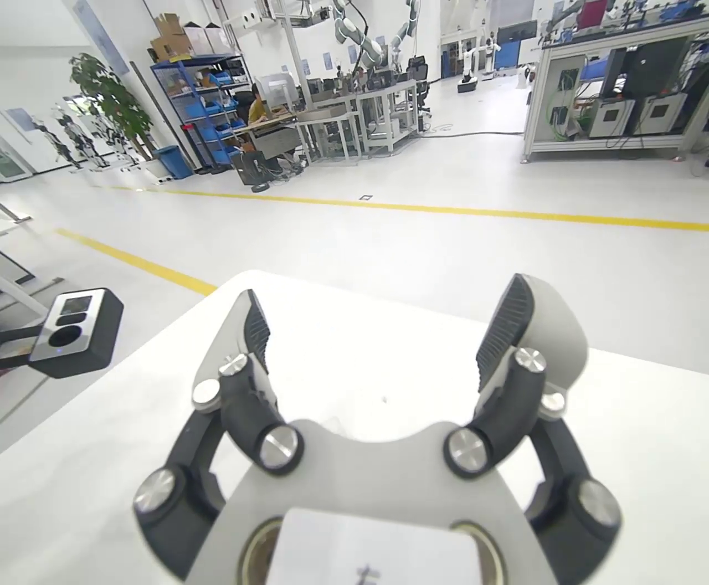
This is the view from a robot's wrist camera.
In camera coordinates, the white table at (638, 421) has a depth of 0.290 m.
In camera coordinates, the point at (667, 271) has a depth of 1.310 m.
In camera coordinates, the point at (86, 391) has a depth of 0.449 m.
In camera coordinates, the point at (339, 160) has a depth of 4.057 m.
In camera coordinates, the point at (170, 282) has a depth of 2.029 m.
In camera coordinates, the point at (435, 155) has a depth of 3.410 m.
